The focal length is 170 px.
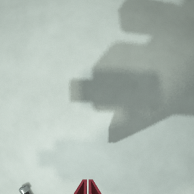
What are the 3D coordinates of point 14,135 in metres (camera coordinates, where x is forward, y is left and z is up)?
(0.157, 0.085, -0.037)

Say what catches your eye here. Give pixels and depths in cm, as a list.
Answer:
- bolt (24,191): 14.7 cm

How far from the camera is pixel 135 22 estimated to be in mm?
158

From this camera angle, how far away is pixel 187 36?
15.9 centimetres

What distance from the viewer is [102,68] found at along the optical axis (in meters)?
0.158

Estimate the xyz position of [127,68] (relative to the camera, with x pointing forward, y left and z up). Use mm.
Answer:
(158, -29, 28)

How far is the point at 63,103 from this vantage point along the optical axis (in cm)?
15.7

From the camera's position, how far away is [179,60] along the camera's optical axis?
15.9 cm

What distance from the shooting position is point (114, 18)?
15.8 centimetres

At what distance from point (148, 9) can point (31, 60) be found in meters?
0.129

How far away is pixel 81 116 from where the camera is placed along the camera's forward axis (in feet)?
0.517

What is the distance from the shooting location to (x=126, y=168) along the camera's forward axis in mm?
158

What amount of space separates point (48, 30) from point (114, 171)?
6.18 inches
